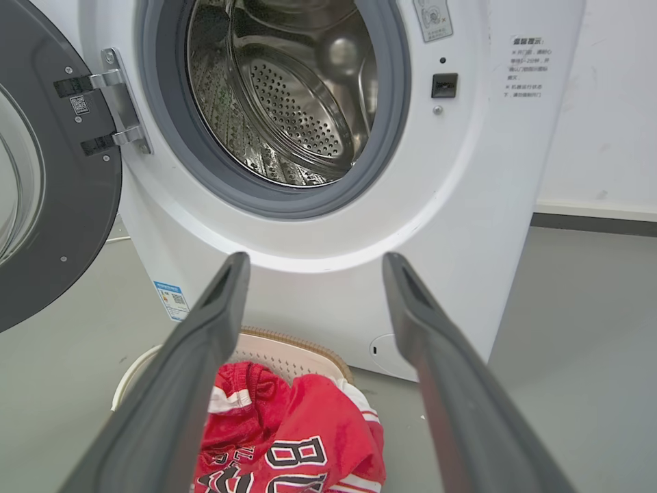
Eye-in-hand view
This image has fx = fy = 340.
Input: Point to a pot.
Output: I don't see the pot anywhere in the frame.
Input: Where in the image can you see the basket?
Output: (291, 342)
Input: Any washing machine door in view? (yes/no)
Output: yes
